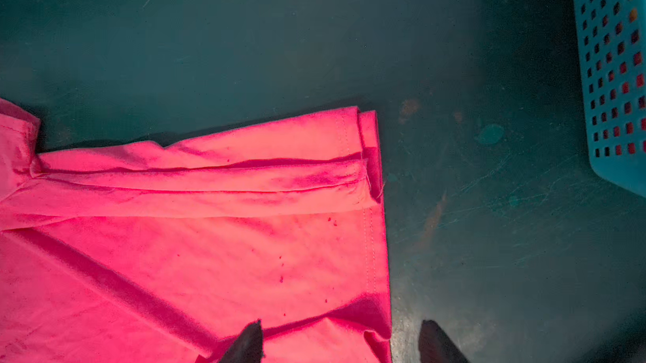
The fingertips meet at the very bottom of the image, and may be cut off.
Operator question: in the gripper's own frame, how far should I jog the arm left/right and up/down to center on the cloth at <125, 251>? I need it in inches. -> Aligning the claw with the cloth at <125, 251> in the gripper's own frame takes 8.9 inches to the left and 3.8 inches down.
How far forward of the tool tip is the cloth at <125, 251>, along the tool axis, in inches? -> Approximately 6.8 inches.
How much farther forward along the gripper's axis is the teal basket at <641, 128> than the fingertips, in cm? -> That'd be 7.7 centimetres.
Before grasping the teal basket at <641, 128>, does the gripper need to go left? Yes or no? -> No.
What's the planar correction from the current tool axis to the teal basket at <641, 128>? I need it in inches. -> It's 6.5 inches to the right and 2.1 inches up.
